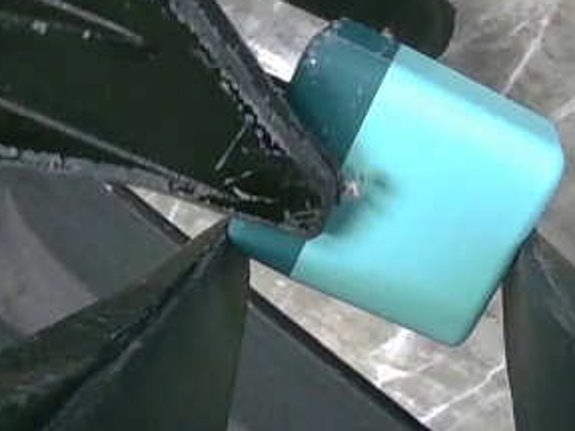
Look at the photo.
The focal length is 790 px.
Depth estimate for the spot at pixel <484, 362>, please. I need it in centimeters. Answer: 24.4
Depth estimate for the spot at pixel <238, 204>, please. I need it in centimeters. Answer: 12.2
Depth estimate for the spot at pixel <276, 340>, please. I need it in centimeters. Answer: 26.9
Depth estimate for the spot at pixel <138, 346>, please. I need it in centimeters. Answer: 9.5
